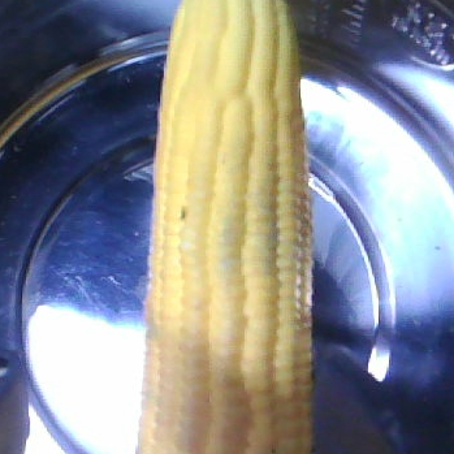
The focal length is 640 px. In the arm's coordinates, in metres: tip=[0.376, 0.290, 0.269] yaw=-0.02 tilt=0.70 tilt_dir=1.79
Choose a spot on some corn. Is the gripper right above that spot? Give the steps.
Corn: at (225, 416)
Where the gripper would land: (172, 394)
Offset right in the picture ≈ 0.009 m
Offset up in the picture ≈ -0.004 m
Picture right, in the arm's axes = (cos(yaw), sin(yaw)) = (cos(-0.02), sin(-0.02)) = (1.000, -0.020)
Picture up, in the arm's axes = (-sin(yaw), cos(yaw)) = (0.020, 1.000)
Move = offset right × picture right + offset up × picture up = 0.009 × (1.000, -0.020) + (-0.004) × (0.020, 1.000) = (0.009, -0.004) m
Target = tip + move = (0.376, 0.290) + (0.009, -0.004) = (0.385, 0.286) m
Length of the move = √(0.009² + (-0.004)²) = 0.010 m
Lined up (within 0.02 m)? 0.010 < 0.02, so yes
